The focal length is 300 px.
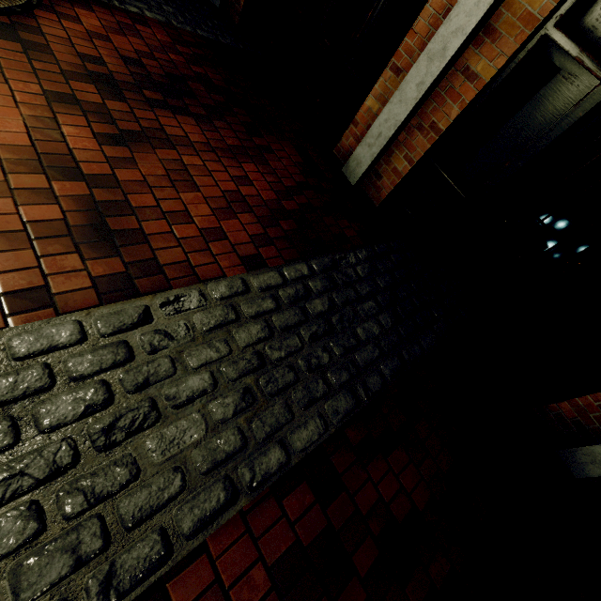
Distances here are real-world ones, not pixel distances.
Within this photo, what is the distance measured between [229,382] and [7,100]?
251 centimetres

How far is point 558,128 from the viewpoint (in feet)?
8.68

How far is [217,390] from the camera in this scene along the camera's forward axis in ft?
5.67

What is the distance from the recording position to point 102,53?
2885 millimetres

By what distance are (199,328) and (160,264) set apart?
0.53 meters

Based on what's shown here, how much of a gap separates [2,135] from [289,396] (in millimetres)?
2504

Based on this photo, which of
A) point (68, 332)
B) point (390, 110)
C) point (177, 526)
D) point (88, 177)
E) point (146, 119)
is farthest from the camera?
point (390, 110)

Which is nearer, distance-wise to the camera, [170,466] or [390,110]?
[170,466]

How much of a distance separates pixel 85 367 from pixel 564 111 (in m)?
4.09

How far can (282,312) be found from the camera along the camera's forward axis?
7.39 feet

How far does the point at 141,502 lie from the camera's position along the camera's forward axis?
1.32 meters

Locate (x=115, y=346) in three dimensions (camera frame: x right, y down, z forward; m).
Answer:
(-0.98, 0.25, 1.59)

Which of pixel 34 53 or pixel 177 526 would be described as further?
pixel 34 53

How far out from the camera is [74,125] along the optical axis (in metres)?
2.28

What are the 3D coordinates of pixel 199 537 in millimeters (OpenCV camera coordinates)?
(-454, 1067, 1353)

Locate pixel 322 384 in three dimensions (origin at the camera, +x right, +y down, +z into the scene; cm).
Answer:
(15, 59, 209)

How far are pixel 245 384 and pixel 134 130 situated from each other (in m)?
2.35

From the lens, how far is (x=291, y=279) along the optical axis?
8.14ft

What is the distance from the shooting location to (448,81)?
10.0ft

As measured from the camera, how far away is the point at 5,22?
8.18ft

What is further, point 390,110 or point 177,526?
point 390,110

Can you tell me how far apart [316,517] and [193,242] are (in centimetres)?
193

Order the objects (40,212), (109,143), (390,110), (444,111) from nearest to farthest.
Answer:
(40,212) → (109,143) → (444,111) → (390,110)
